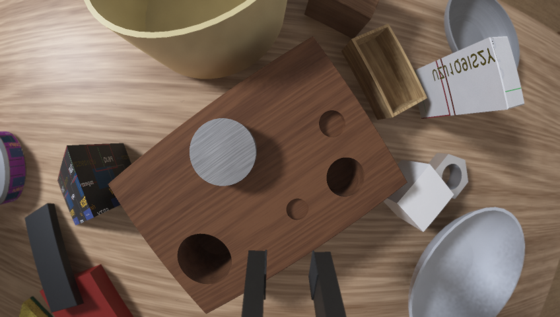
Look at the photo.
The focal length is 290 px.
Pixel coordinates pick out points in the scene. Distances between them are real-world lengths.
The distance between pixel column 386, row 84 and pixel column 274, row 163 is 14.0 cm.
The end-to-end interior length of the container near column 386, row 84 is 6.6 cm.
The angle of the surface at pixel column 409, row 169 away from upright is 0 degrees.
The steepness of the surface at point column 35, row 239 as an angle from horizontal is 16 degrees.
